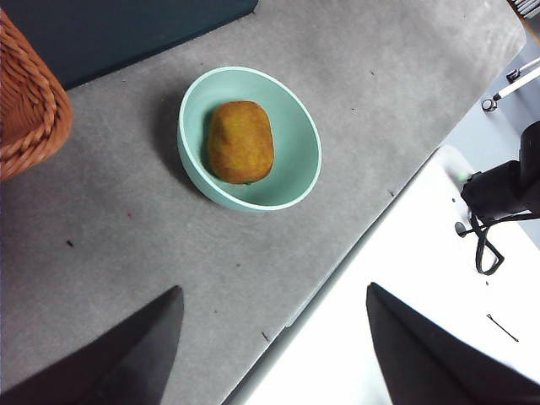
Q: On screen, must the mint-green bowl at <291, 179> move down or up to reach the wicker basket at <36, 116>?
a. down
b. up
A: b. up
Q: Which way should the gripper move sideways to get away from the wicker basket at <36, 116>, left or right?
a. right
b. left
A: a. right
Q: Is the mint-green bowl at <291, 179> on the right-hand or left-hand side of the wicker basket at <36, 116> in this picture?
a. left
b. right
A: b. right
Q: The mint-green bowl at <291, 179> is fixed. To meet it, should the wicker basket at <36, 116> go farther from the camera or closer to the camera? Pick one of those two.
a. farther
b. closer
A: a. farther
